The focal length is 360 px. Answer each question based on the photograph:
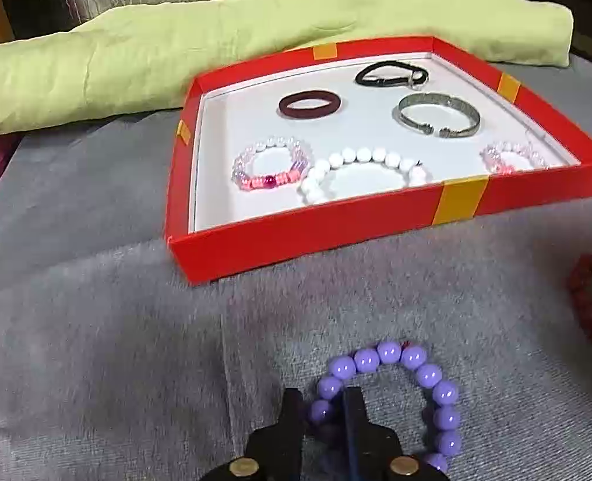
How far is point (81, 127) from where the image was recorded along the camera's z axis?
0.361 metres

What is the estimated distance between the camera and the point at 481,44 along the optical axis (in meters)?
0.348

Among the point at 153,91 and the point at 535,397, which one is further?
the point at 153,91

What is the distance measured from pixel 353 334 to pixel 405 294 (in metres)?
0.030

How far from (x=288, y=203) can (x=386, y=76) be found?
20.9cm

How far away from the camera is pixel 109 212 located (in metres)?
0.237

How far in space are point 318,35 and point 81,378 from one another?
0.379m

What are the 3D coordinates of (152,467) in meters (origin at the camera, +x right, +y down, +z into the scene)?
(-0.058, 0.085, 0.110)

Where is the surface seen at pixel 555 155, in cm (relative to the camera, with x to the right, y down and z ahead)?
(18.6, -7.3, 20.8)

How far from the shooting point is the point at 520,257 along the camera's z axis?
0.499 feet

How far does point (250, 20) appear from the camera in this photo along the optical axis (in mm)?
336

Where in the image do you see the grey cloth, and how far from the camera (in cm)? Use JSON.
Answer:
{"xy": [85, 374], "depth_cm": 14.5}

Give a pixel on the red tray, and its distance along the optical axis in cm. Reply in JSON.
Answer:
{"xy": [377, 234], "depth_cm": 17.0}

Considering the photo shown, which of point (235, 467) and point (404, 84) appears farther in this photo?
point (404, 84)

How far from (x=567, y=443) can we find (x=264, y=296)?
14.5 centimetres

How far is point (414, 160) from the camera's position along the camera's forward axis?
0.640ft

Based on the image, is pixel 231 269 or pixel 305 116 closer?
pixel 231 269

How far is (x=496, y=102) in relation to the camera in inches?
10.56

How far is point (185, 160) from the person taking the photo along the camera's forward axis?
22.7 cm

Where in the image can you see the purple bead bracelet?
[391,409]
